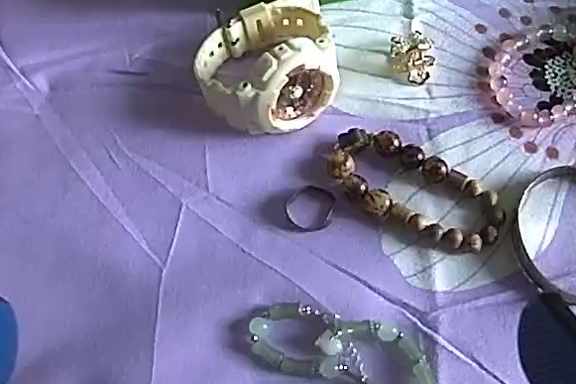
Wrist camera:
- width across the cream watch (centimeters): 5.9
